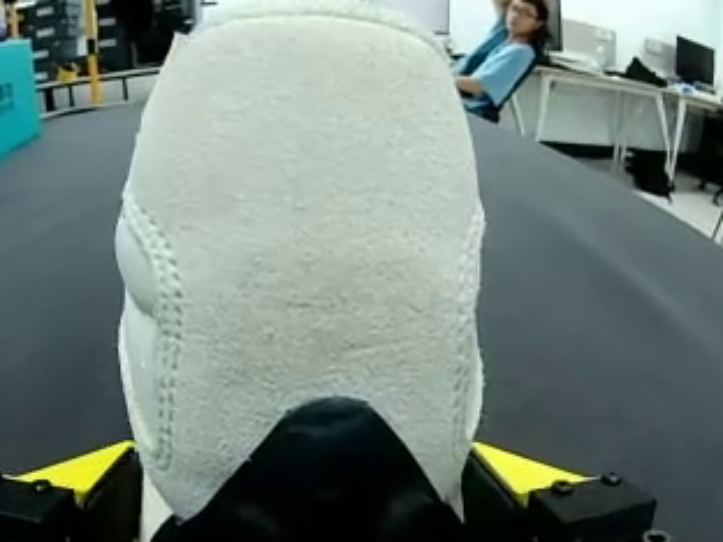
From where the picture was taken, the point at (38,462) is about 12.4 cm away.
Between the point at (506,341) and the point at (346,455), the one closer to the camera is the point at (346,455).
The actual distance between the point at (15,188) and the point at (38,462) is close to 36.9 cm.
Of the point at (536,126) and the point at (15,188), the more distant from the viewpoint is the point at (536,126).
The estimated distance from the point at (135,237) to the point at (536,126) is 352.8 cm.
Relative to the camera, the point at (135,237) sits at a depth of 7.4 cm.
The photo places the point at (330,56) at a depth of 7.3 cm.
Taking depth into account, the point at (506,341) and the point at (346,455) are 14.5 cm apart.
